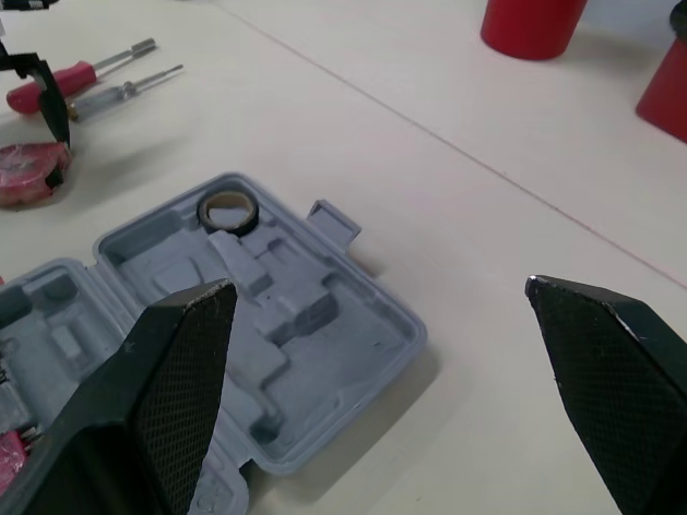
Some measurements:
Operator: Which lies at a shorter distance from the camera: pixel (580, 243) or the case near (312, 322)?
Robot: The case near (312, 322).
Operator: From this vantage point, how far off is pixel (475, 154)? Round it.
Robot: 39 centimetres.
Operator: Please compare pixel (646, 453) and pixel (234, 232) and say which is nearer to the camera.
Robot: Pixel (646, 453).
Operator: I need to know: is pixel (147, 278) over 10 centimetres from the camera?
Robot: Yes.
